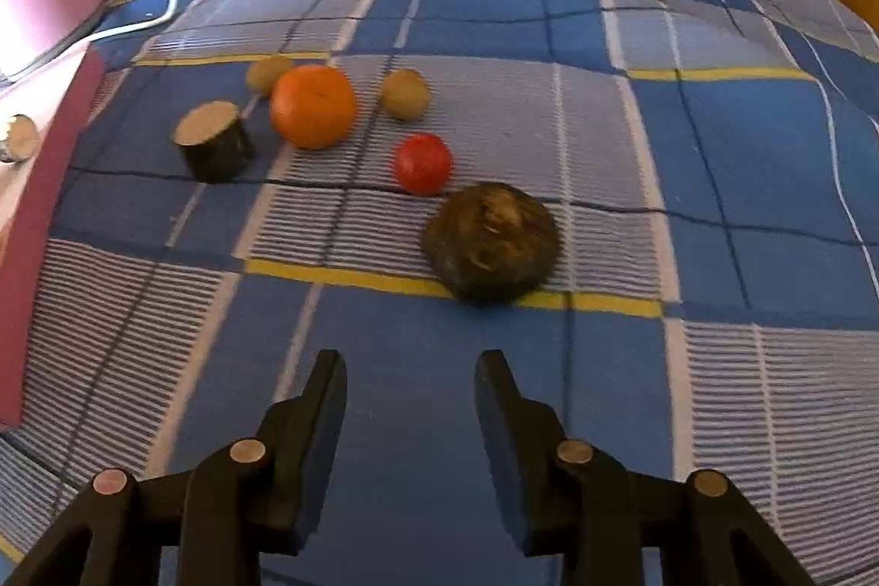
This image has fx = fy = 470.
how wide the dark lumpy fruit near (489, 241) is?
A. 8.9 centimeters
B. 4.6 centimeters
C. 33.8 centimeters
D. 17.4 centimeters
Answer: B
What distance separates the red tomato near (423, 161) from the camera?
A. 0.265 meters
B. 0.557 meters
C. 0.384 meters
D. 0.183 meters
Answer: D
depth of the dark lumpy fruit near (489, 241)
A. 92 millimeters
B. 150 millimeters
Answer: B
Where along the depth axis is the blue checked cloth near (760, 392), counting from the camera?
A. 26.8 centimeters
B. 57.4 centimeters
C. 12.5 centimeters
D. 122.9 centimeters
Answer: C
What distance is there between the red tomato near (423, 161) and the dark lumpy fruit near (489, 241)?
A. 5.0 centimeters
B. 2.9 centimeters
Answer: A
